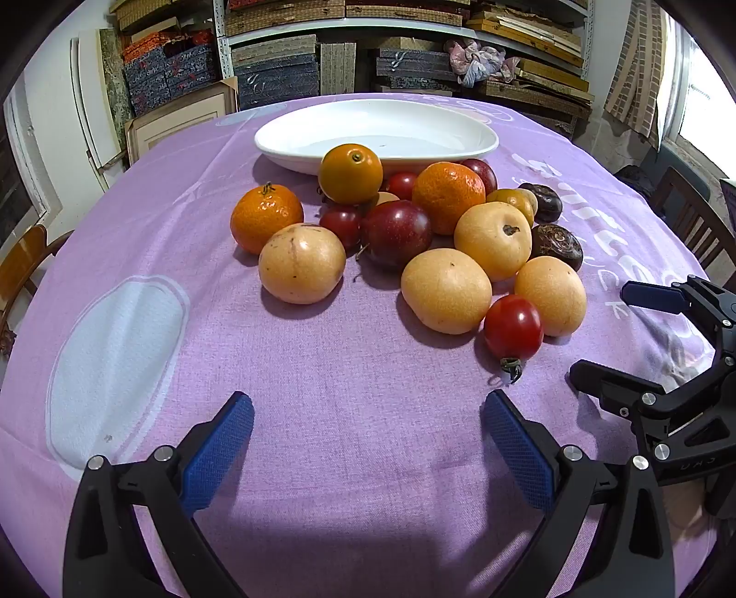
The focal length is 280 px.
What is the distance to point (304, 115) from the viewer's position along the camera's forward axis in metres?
0.298

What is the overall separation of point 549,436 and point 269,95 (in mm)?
1506

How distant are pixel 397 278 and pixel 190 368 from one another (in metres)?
0.123

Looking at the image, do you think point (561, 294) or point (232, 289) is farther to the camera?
point (232, 289)

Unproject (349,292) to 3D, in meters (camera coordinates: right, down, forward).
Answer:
(-0.011, -0.011, 0.153)

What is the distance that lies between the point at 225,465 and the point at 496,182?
232mm

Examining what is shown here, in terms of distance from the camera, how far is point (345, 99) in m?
0.500

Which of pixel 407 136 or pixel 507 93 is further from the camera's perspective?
pixel 507 93

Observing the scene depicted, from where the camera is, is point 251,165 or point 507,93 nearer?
point 251,165

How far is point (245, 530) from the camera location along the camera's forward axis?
78 mm

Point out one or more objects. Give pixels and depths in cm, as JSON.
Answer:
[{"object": "red tomato", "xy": [513, 327], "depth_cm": 10.8}, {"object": "purple tablecloth", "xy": [322, 368], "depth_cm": 12.5}, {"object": "empty white oval dish", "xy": [295, 138], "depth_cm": 27.8}]

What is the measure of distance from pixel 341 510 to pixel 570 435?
0.351 ft

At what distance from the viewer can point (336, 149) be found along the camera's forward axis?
0.138 meters

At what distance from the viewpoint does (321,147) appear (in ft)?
0.864

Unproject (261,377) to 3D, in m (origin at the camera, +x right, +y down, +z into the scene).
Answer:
(-0.050, 0.030, 0.122)

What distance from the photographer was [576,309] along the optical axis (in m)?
0.114

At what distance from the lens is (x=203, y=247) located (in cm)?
18.1

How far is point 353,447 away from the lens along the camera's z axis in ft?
0.340
